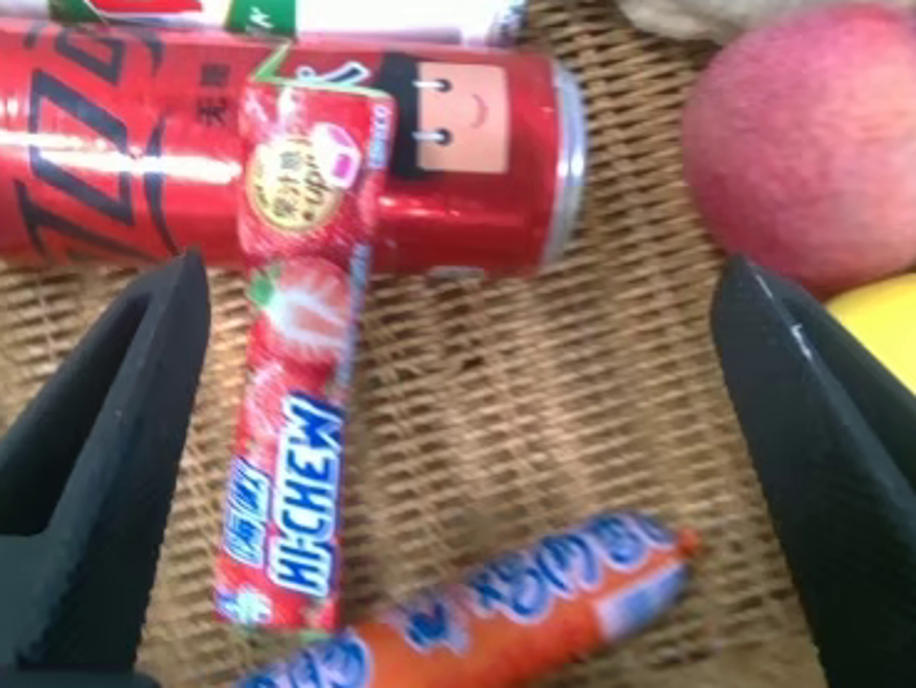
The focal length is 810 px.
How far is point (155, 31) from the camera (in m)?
0.186
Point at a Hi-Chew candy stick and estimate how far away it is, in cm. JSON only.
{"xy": [557, 599], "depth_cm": 18.9}
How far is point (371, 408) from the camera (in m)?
0.225
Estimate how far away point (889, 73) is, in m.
0.178
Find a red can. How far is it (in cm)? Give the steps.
Location: (70, 125)
Endpoints: (234, 267), (248, 39)
Size in the image = √((248 - 234)² + (267 - 39)²) = 228 px
Physical size ≈ 5.2 cm
Depth = focal length · physical size / size in the image = 810 · 5.2 / 228 = 18.5 cm
